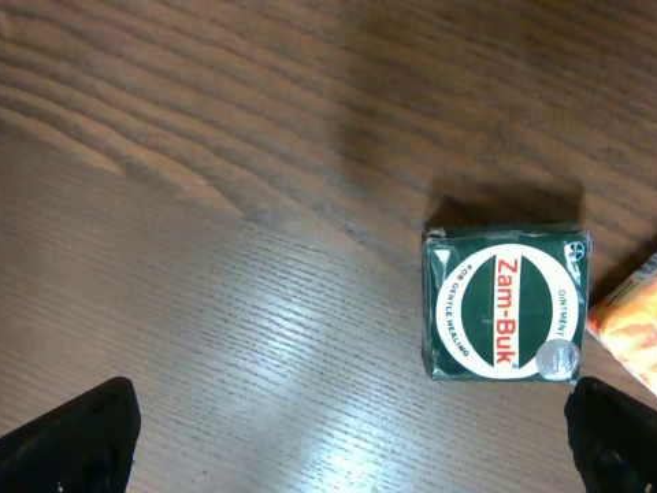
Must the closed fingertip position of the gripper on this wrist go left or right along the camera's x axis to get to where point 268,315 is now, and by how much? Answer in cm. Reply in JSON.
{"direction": "left", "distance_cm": 3.2}

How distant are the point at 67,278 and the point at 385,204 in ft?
0.536

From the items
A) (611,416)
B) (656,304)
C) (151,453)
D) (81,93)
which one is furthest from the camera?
(151,453)

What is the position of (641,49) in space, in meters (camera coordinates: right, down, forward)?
(0.125, -0.078, 0.170)

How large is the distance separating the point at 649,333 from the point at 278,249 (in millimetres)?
157

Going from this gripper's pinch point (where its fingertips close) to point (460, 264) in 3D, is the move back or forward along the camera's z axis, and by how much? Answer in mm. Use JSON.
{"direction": "forward", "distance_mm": 75}

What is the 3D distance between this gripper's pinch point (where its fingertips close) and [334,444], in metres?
0.144

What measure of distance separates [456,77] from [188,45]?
0.117 meters

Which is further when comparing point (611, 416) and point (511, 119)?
point (511, 119)

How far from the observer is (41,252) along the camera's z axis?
0.228 meters

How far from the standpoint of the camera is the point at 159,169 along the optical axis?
0.210m

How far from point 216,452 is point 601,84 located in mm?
250

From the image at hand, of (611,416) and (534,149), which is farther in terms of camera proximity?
(534,149)

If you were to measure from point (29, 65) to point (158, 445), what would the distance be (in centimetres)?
19.8

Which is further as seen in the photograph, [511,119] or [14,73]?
[14,73]

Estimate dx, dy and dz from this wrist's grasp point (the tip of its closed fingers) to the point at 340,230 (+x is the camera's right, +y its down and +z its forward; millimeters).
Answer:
(2, -41, 107)

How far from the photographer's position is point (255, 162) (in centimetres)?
20.3

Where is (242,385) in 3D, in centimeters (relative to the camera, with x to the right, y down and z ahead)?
(-4.3, 7.0, 22.5)

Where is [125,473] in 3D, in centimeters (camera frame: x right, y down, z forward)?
(-4.4, 4.9, 9.7)

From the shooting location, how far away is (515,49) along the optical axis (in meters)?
0.177

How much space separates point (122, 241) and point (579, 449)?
20.6cm

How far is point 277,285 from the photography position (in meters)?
0.212

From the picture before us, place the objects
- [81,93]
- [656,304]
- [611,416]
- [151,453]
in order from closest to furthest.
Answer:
[611,416], [656,304], [81,93], [151,453]

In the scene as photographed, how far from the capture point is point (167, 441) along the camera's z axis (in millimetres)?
238

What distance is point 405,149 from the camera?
0.191m

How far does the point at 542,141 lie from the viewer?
182 millimetres

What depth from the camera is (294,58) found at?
192mm
